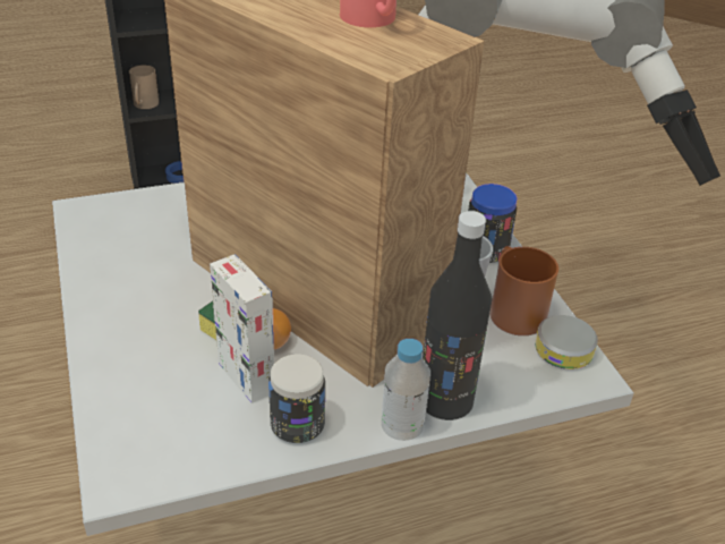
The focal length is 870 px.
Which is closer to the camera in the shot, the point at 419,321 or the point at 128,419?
the point at 128,419

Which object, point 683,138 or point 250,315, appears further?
point 683,138

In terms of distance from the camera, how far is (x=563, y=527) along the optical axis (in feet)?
6.162

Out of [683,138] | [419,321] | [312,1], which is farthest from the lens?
[683,138]

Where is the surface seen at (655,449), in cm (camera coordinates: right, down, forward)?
(69.2, 41.9, 205.7)

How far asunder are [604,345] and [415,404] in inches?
54.15

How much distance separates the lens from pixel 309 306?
1208mm

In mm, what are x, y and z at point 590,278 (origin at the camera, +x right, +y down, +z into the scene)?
(668, 18, 2550)

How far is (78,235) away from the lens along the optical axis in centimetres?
143.4

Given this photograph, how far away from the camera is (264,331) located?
1100 mm

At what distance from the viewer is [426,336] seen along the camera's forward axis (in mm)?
1101

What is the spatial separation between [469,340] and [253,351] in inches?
10.78

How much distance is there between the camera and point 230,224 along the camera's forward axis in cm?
126.1

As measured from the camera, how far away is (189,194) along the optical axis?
1.305 metres

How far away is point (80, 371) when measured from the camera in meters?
1.197

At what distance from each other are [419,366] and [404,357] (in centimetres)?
2.6

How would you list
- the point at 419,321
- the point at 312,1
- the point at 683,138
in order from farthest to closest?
the point at 683,138
the point at 419,321
the point at 312,1

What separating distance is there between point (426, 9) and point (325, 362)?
21.53 inches

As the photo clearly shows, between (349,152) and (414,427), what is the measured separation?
364mm

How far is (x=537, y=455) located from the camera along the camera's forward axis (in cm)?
203.0

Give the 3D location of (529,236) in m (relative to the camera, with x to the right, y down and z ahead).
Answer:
(0.518, -0.111, 2.699)

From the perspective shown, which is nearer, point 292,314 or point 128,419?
point 128,419

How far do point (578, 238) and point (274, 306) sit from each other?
5.378 ft
